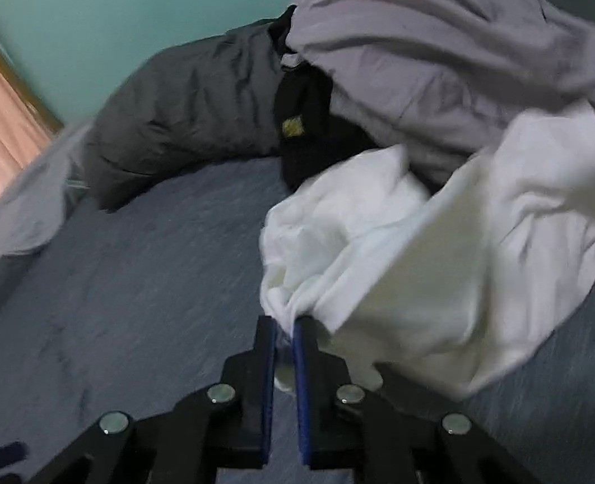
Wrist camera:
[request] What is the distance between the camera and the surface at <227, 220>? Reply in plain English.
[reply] I'd say 521 mm.
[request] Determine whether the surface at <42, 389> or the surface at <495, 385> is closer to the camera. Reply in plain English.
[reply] The surface at <495, 385>, by the look of it.
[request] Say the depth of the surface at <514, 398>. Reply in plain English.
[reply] About 211 mm from the camera.
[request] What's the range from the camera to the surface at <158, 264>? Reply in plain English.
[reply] Roughly 526 mm from the viewpoint.
